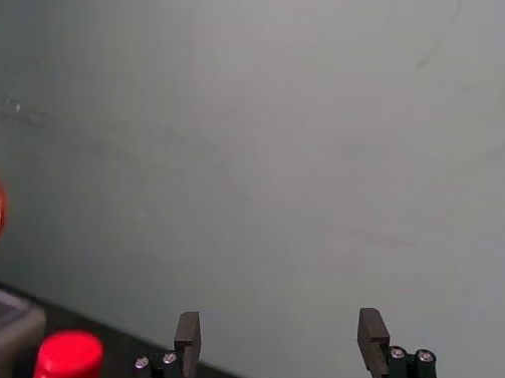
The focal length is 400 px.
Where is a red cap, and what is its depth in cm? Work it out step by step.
Location: (68, 361)
Endpoints: (36, 366), (98, 376)
Size in the image = √((98 - 36)² + (376 - 366)²) = 63 px
Real size ≈ 2.8 cm
Depth = focal length · real size / size in the image = 400 · 2.8 / 63 = 17.8 cm
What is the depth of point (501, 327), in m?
0.658
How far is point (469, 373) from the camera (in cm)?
68.2
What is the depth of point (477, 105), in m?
0.621
